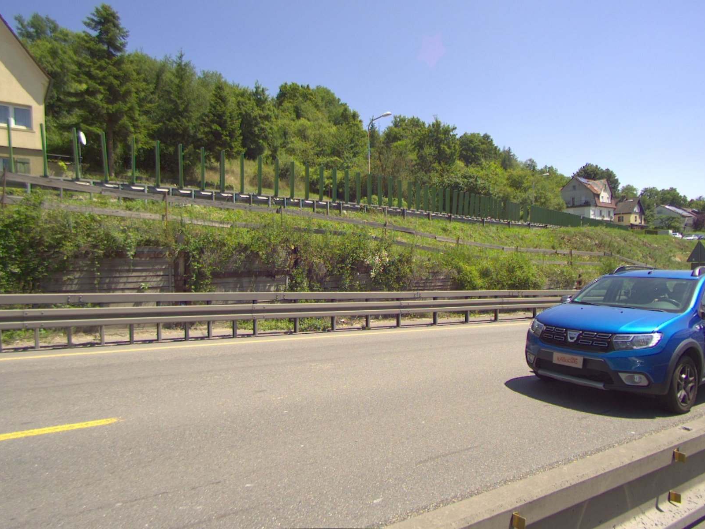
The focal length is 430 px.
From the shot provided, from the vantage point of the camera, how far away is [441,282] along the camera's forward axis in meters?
15.0

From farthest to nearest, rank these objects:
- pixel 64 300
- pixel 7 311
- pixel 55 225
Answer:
1. pixel 55 225
2. pixel 64 300
3. pixel 7 311

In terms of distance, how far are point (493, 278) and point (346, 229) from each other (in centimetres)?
648

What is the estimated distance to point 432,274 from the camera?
1459 cm

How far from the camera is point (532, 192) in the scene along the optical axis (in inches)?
2401

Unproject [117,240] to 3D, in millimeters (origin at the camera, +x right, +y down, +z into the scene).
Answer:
(-4975, -486, 8972)

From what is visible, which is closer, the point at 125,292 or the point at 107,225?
the point at 125,292

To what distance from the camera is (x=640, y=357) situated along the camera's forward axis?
17.4 ft

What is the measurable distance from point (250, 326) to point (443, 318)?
18.9 feet

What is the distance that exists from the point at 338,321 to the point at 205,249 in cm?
382

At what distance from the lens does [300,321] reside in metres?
11.1

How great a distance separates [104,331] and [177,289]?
1845mm

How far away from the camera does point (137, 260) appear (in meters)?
9.40

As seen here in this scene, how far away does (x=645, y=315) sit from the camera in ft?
17.8

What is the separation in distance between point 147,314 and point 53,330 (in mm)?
2212

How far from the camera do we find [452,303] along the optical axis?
12399mm

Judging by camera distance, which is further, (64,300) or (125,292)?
(125,292)

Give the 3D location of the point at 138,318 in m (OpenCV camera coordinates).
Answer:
(-4.01, 0.96, 7.93)

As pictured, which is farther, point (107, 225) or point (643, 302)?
point (107, 225)

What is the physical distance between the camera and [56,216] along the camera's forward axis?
28.3ft

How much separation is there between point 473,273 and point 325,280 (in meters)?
5.89

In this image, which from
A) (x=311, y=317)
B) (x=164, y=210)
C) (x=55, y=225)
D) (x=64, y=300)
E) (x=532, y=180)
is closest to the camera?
(x=64, y=300)

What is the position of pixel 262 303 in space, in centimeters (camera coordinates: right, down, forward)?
(-195, 80, 927)
